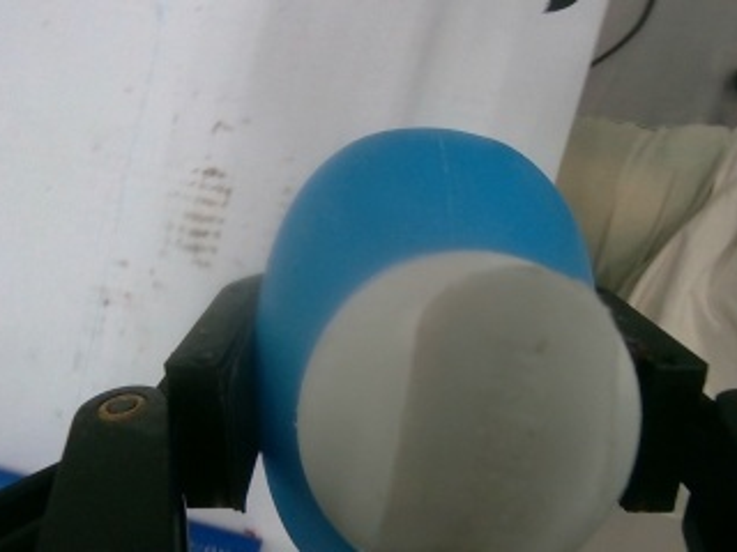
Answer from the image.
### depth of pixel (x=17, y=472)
37.8 cm

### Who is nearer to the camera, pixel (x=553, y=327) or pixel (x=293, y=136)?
pixel (x=553, y=327)

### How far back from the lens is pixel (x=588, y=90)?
105.1 cm

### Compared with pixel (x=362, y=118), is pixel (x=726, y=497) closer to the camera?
yes

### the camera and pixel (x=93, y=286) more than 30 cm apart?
yes

